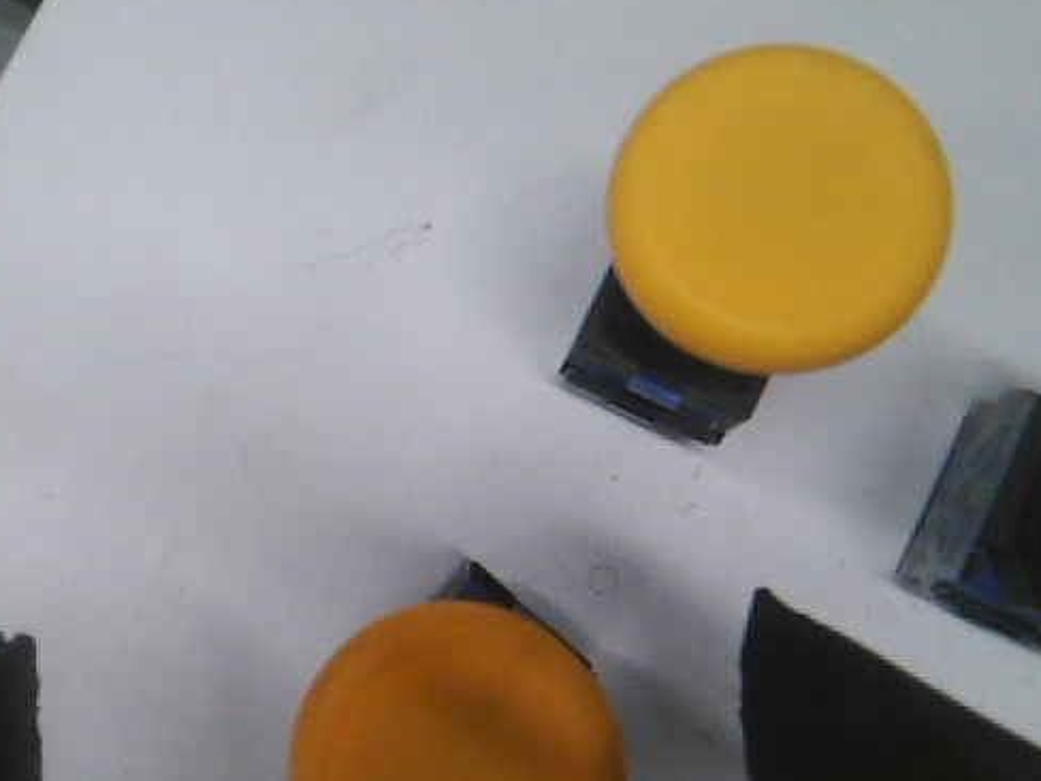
Query: Measure the width of the yellow button @ (779, 197) from the image.
Result: About 38 millimeters.
